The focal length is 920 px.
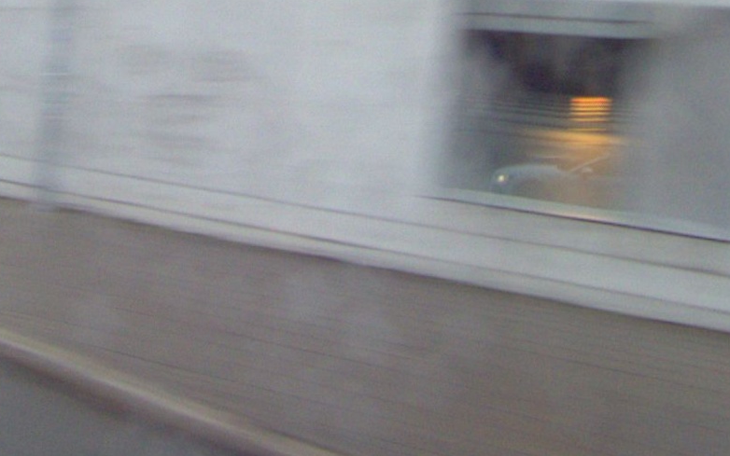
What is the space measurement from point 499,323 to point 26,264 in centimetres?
401

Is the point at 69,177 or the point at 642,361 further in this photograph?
the point at 69,177

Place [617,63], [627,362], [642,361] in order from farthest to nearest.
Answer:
[617,63]
[642,361]
[627,362]

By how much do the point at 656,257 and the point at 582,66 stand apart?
5941mm

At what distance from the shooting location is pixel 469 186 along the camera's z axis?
9692 millimetres

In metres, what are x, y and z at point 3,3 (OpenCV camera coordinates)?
(-4.47, -2.67, 10.72)

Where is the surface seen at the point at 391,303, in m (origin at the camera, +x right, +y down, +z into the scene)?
(0.20, 0.60, 8.00)

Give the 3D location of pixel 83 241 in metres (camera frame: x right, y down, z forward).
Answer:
(-2.85, 0.15, 9.10)

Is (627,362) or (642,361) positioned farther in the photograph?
(642,361)

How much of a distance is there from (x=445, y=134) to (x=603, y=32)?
173cm

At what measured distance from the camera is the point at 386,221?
940 cm

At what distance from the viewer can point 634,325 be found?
8505mm

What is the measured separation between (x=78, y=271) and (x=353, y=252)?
116 inches

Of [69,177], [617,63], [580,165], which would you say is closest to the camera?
[580,165]

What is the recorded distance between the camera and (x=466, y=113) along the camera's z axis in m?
9.66

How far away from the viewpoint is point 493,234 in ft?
29.8

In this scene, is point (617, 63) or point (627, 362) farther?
point (617, 63)

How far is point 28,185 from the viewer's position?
10744mm

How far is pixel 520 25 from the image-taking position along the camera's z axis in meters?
9.30

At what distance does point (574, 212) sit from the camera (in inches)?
363

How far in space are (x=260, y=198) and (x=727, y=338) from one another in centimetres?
446

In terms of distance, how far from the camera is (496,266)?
9076 millimetres

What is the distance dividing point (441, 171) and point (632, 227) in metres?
1.79
